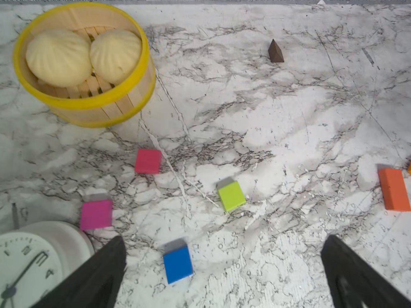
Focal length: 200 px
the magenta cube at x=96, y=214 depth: 245 mm
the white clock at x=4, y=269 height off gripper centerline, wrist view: down 107 mm
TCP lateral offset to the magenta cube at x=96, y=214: left 151 mm
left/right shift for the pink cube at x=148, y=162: left 100 mm
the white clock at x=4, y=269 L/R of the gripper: left
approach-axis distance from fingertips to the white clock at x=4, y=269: 58 mm
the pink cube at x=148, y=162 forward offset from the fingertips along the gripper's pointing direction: 169 mm
